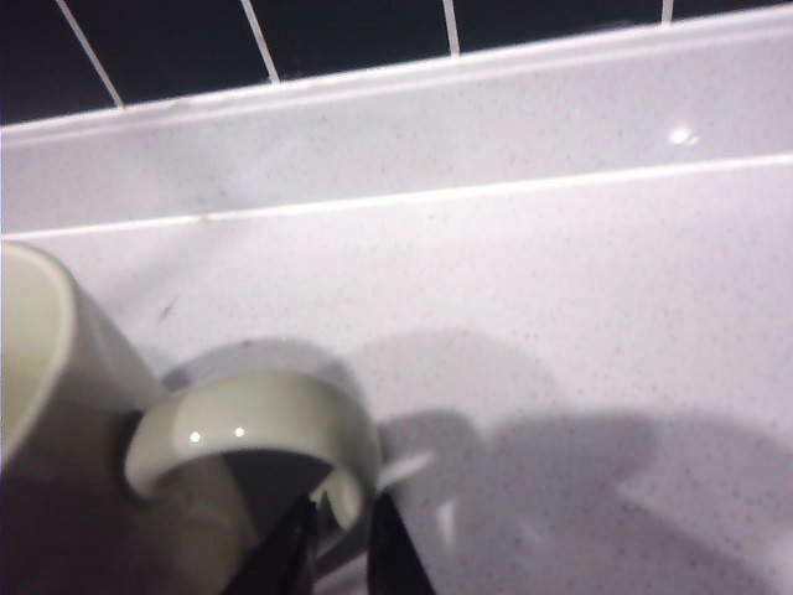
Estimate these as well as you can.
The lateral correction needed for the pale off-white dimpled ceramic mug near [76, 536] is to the left.
